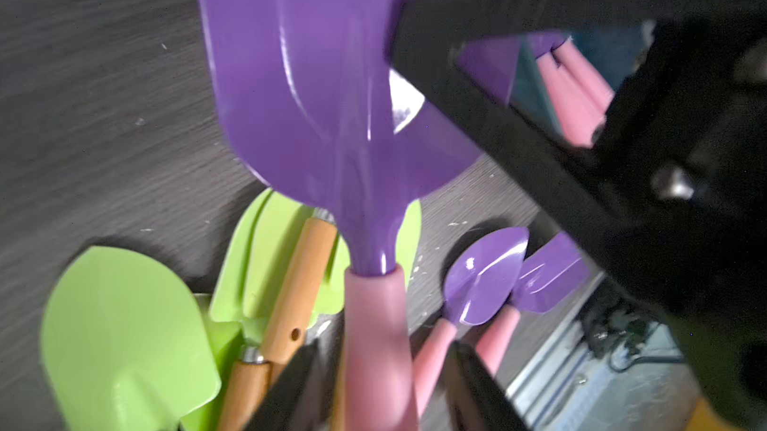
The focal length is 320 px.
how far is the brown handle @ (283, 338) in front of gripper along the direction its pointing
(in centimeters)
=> 5.7 cm
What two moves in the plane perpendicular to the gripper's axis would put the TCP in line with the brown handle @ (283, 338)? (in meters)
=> 0.052 m to the left, 0.060 m down
